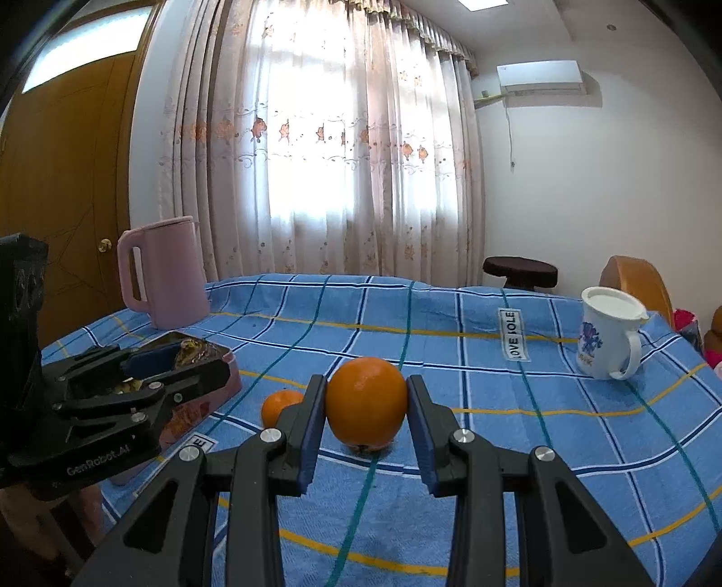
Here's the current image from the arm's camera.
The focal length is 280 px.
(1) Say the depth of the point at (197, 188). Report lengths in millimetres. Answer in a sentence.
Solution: The estimated depth of the point at (197, 188) from the camera is 877 millimetres.
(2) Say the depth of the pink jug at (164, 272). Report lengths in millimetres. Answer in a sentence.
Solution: The estimated depth of the pink jug at (164, 272) from the camera is 422 millimetres.
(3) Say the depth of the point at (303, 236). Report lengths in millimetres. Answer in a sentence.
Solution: The estimated depth of the point at (303, 236) from the camera is 1313 millimetres.
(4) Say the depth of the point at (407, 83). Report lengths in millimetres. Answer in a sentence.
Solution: The estimated depth of the point at (407, 83) from the camera is 1390 millimetres.
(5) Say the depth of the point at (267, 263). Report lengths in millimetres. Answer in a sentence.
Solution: The estimated depth of the point at (267, 263) from the camera is 1159 millimetres.
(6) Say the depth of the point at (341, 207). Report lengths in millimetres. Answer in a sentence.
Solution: The estimated depth of the point at (341, 207) from the camera is 1384 millimetres.
